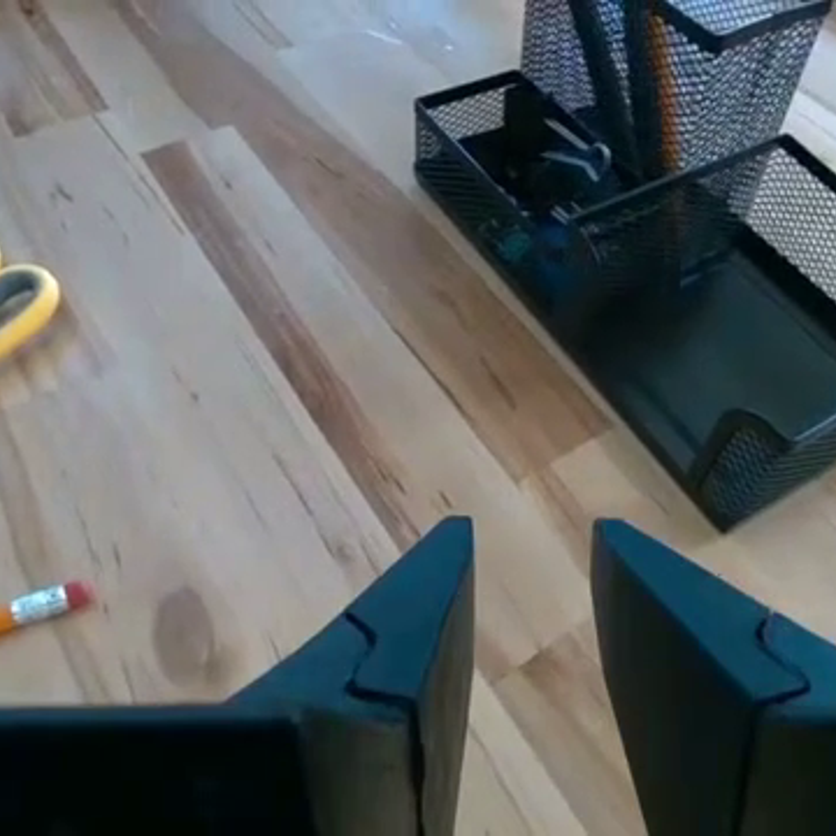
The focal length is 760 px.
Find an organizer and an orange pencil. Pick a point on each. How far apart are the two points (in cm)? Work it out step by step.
Organizer: at (765, 316), depth ≈ 29.4 cm
Orange pencil: at (52, 602), depth ≈ 21.3 cm
Difference in the image plane ≈ 25.1 cm
Depth difference = 29.4 - 21.3 = 8.1 cm
Straight-line distance = √(difference in the image plane² + depth difference²) = √(25.1² + 8.1²) = 26.4 cm
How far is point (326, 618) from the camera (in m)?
0.22
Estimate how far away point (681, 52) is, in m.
0.24
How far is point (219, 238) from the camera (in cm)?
30.8
